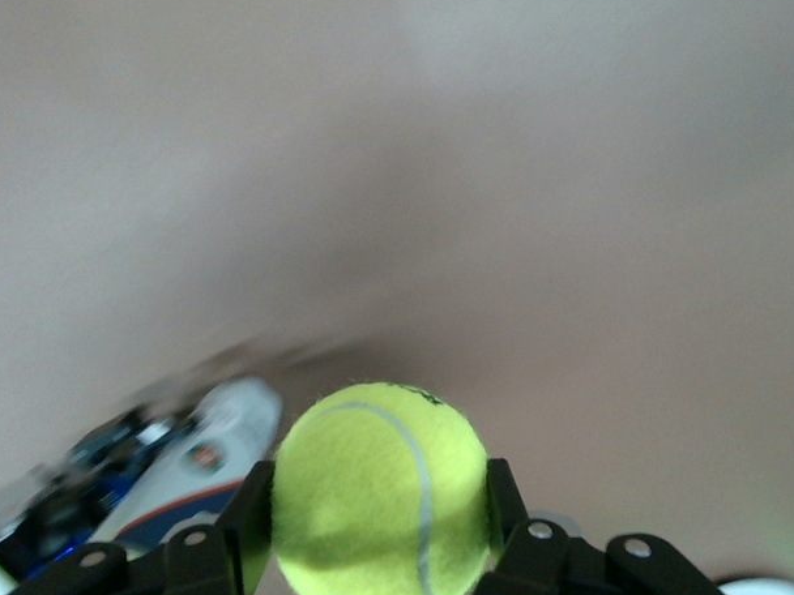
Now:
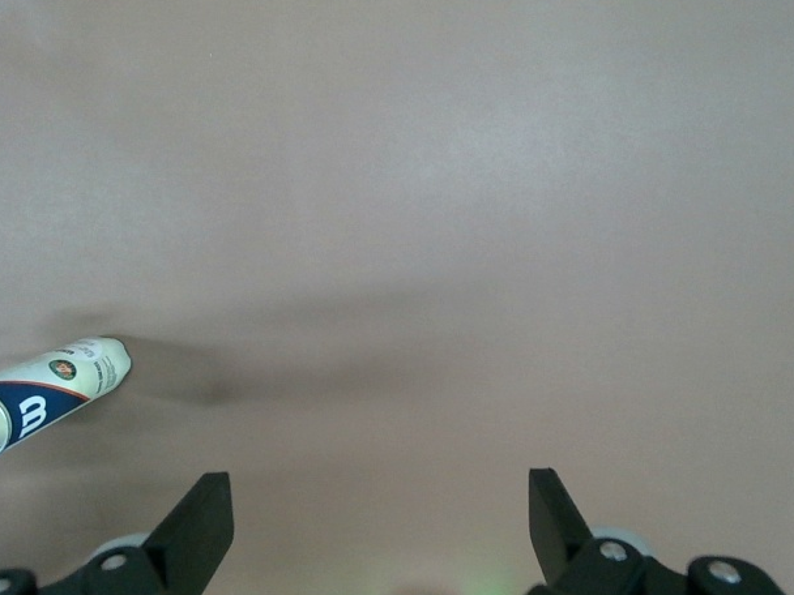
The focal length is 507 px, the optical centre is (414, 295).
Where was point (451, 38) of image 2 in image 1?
out of view
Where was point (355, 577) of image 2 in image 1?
hidden
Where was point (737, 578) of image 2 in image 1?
on the gripper
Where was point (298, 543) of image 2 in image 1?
hidden
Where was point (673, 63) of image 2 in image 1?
out of view
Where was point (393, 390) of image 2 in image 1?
[656, 356]
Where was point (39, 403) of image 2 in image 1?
hidden
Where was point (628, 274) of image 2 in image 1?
out of view
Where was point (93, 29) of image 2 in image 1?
out of view
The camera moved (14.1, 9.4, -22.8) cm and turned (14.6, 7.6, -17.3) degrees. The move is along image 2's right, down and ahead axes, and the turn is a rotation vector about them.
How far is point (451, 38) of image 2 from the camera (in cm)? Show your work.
Same point in image 1: out of view, so can't triangulate
Depth ≈ 59.0 cm
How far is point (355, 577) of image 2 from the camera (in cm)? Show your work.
Same point in image 1: hidden, so can't triangulate
Depth ≈ 71.0 cm
